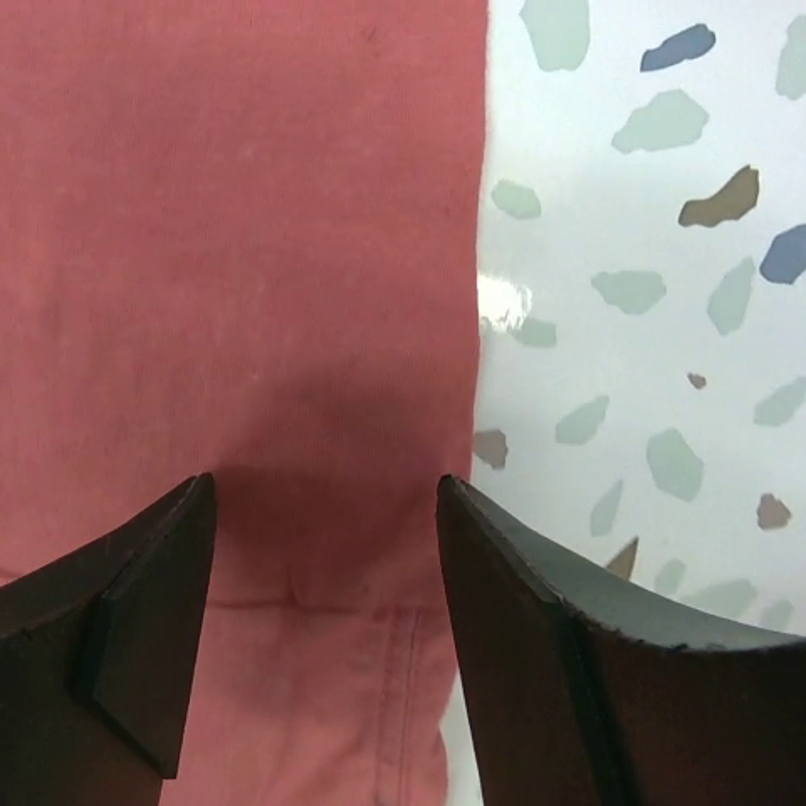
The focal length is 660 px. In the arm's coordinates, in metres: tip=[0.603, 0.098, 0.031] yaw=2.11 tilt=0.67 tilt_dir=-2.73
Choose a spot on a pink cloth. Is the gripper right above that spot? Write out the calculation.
Pink cloth: at (113, 247)
Where the gripper would land: (321, 482)
Offset right in the picture ≈ -0.044 m
Offset up in the picture ≈ 0.054 m
Picture right, in the arm's axes = (cos(yaw), sin(yaw)) = (cos(2.11), sin(2.11)) = (-0.513, 0.858)
Picture up, in the arm's axes = (-sin(yaw), cos(yaw)) = (-0.858, -0.513)
Move = offset right × picture right + offset up × picture up = -0.044 × (-0.513, 0.858) + 0.054 × (-0.858, -0.513) = (-0.024, -0.065) m
New position = tip + move = (0.603, 0.098) + (-0.024, -0.065) = (0.579, 0.033) m
Length of the move = √((-0.024)² + (-0.065)²) = 0.069 m
Lined up (within 0.02 m)? 0.069 ≥ 0.02, so no
